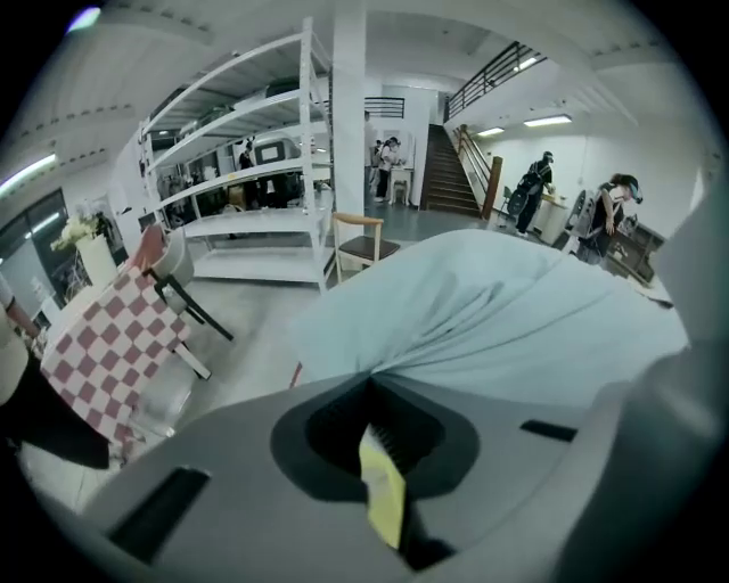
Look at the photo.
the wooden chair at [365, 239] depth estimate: 4.6ft
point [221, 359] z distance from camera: 3.0ft
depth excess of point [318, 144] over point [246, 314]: 12.4ft
